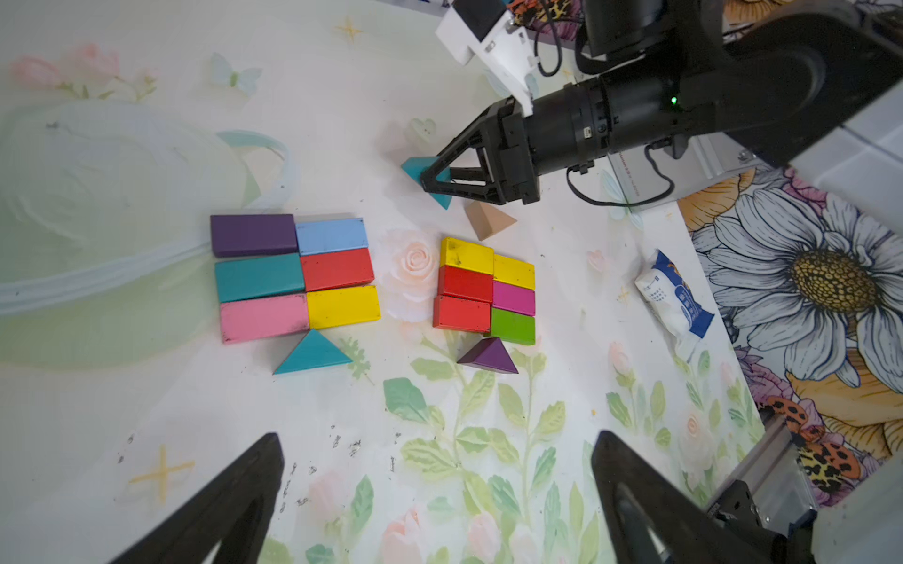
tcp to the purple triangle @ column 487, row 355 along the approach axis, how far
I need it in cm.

Close to 17.9 cm.

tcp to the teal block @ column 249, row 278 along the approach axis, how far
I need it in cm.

Close to 15.6 cm.

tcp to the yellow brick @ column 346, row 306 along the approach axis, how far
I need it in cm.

Close to 17.0 cm.

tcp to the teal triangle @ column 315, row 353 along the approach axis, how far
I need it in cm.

Close to 12.8 cm.

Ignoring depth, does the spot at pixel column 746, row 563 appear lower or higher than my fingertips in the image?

In the image, the spot at pixel column 746, row 563 appears lower than the fingertips.

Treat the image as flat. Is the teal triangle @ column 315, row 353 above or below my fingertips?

In the image, the teal triangle @ column 315, row 353 is above the fingertips.

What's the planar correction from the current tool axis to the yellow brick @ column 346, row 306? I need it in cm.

Aligning the claw with the yellow brick @ column 346, row 306 in the end effector's frame takes 8.3 cm to the left and 6.0 cm down.

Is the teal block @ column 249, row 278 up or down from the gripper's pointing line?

In the gripper's own frame, the vertical direction toward the teal block @ column 249, row 278 is down.

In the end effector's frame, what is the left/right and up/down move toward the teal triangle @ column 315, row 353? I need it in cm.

The in-plane displacement from the gripper axis to the teal triangle @ column 315, row 353 amounts to 9.6 cm to the left and 7.2 cm down.

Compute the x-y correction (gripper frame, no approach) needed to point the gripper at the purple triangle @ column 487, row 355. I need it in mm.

The gripper should go 44 mm to the right and 118 mm down.

